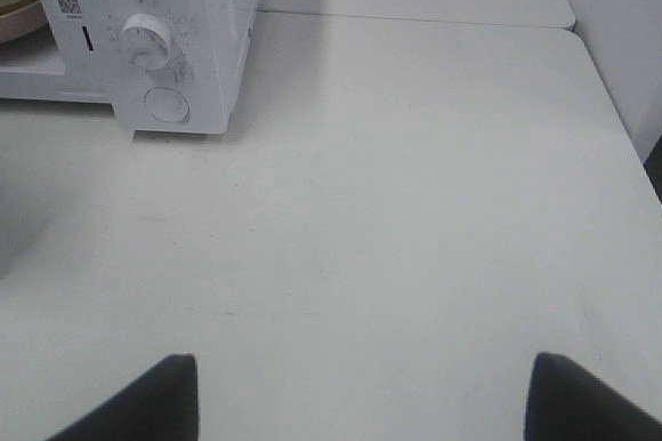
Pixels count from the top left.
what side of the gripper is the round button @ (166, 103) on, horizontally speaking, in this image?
left
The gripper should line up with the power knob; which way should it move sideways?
left
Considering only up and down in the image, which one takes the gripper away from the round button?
down
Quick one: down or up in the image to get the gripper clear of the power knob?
down
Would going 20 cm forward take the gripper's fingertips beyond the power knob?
no
